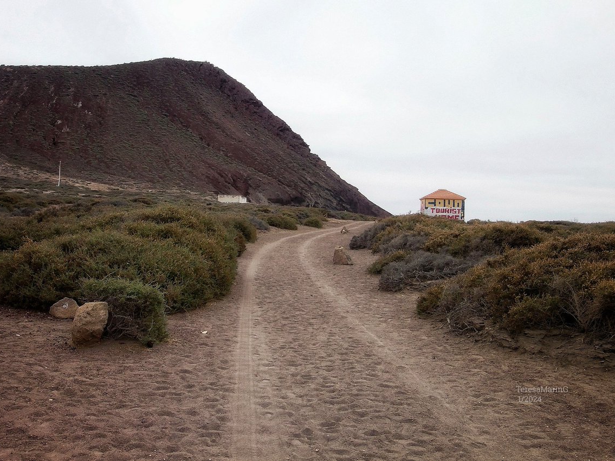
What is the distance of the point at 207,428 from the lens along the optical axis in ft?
13.9

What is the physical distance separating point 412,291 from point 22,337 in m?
8.58

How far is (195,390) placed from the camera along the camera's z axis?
5.16m

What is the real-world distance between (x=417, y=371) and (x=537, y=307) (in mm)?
2193

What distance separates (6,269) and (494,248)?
12045mm

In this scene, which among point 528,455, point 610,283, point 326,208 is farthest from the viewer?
point 326,208

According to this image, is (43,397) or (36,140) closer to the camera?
(43,397)

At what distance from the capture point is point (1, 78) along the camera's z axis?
6590 centimetres

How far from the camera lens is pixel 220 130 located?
73753 mm

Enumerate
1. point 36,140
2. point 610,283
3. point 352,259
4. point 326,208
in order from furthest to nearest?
point 326,208
point 36,140
point 352,259
point 610,283

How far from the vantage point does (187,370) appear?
581 cm

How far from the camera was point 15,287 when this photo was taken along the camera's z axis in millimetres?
7772

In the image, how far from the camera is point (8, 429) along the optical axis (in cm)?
385

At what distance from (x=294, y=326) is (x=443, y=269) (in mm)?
5054

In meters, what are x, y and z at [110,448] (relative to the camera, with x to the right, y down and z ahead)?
(-1.74, 1.92, 3.74)

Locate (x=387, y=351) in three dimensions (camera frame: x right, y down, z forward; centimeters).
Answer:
(130, 198, 688)

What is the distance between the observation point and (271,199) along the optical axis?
6411 centimetres

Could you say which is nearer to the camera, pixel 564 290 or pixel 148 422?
pixel 148 422

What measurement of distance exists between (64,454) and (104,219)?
9.46m

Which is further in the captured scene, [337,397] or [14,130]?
[14,130]

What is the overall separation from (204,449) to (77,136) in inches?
2533

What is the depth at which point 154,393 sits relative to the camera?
5015mm

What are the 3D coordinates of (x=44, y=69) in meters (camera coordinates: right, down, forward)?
(-43.07, -26.38, 69.49)
